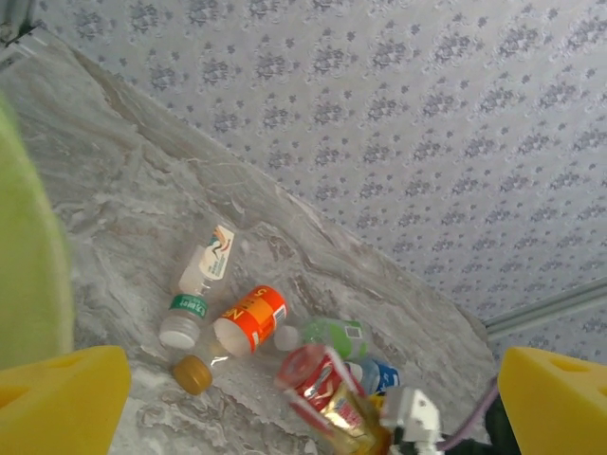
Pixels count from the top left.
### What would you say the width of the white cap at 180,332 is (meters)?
0.039

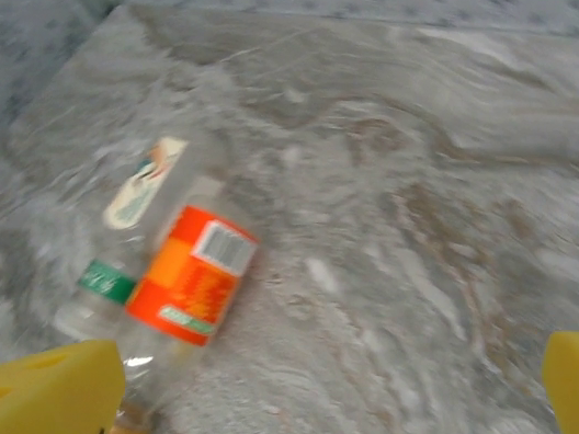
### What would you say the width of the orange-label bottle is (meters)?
0.053

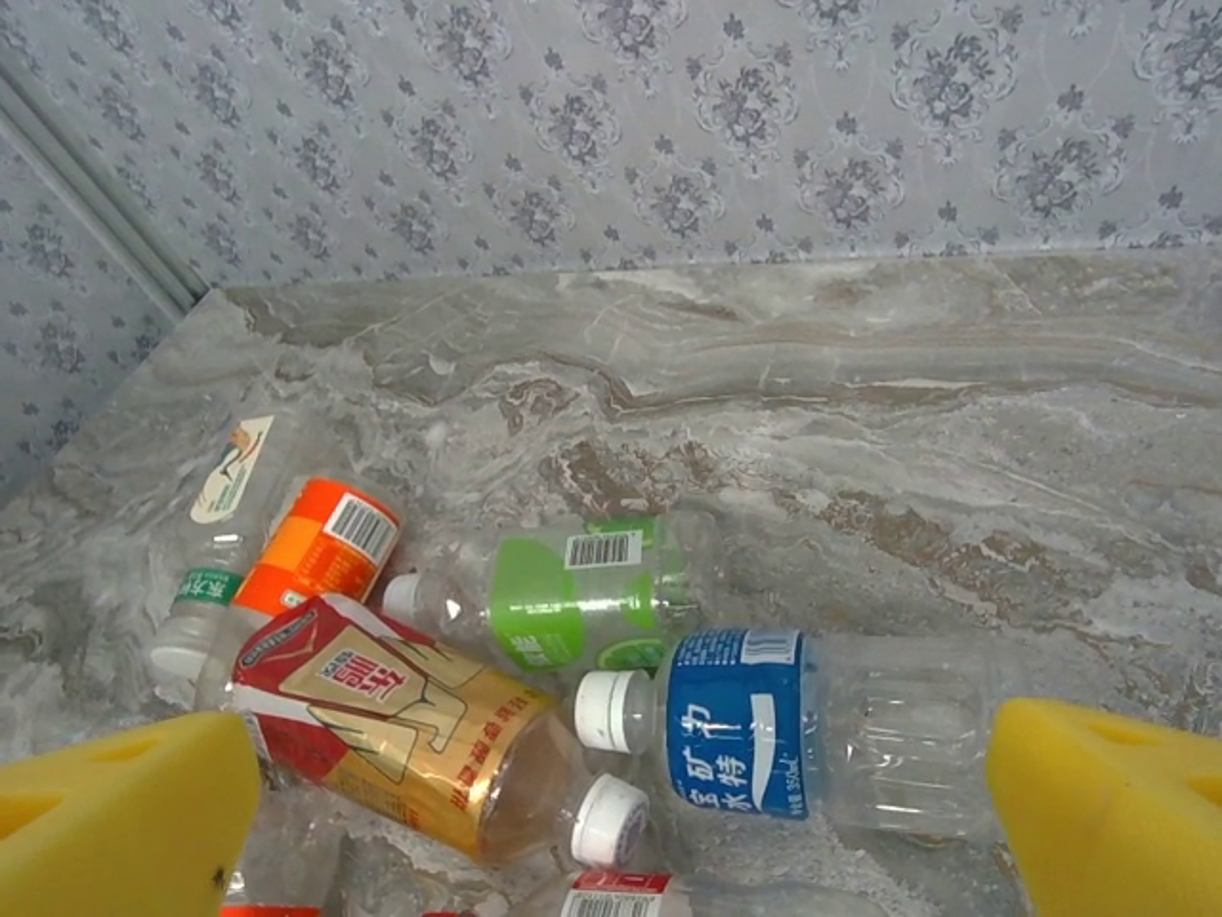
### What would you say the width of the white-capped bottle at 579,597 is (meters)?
0.062

